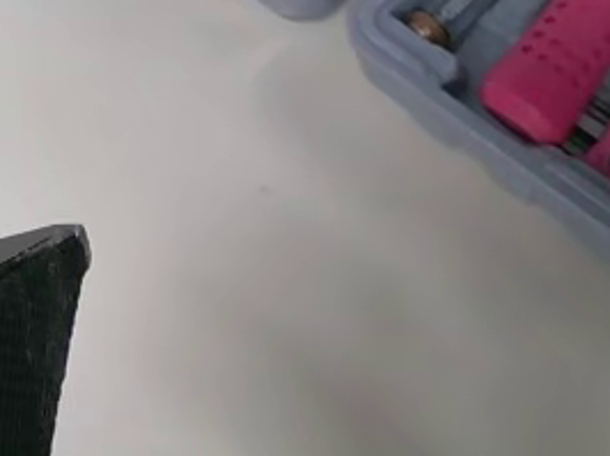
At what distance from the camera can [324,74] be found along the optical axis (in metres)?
0.244

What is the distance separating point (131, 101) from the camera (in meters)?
0.245

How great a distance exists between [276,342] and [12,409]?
0.456ft

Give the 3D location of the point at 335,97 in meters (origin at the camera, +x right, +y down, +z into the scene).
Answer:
(0.009, -0.035, 0.241)

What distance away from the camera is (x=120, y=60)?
0.251 m

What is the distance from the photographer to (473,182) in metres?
0.228

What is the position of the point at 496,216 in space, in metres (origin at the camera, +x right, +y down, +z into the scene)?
(0.048, -0.003, 0.224)

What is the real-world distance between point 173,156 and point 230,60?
3.2 centimetres

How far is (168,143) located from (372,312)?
0.071m

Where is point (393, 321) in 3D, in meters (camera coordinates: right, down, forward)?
(0.021, 0.022, 0.216)

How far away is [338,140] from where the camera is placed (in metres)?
0.236

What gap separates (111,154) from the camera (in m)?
0.240

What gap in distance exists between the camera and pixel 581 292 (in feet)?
0.704

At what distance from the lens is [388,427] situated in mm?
207

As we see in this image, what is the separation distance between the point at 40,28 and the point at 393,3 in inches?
4.00

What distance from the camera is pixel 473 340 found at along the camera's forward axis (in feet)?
0.697
